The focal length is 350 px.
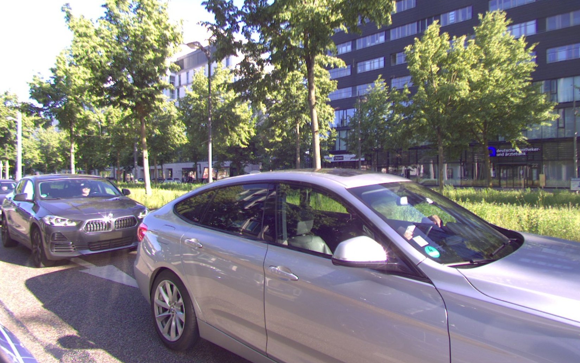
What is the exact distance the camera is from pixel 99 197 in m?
6.86

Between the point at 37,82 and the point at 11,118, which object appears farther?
the point at 11,118

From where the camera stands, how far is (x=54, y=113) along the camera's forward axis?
22.9m

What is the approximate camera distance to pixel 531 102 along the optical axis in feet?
78.9

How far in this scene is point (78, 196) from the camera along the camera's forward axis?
767 cm

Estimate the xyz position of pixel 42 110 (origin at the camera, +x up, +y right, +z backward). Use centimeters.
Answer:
(444, -1602, -2238)

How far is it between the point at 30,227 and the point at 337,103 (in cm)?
4887

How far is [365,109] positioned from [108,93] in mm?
23110

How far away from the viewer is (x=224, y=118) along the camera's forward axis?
29.2m

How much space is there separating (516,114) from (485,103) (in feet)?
43.6

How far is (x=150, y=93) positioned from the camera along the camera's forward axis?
1523 cm

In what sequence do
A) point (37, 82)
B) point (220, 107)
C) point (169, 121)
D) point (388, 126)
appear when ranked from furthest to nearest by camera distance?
point (169, 121)
point (388, 126)
point (220, 107)
point (37, 82)

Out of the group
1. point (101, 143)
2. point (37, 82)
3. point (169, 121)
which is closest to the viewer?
point (37, 82)

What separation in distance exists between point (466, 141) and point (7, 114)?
4349cm

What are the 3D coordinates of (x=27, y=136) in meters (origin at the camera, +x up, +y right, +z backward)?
(4.55, -27.20, -35.92)

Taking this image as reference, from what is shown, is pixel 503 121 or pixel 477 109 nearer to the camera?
pixel 477 109

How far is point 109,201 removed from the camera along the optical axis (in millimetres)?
6409

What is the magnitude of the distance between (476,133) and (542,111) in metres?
4.98

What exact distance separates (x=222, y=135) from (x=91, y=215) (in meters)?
24.8

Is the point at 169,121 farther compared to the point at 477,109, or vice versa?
the point at 169,121

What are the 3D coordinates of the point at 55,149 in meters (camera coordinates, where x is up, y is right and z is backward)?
(5.80, -43.65, -64.77)

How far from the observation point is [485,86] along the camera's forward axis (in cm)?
2484

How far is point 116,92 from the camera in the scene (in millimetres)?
15816
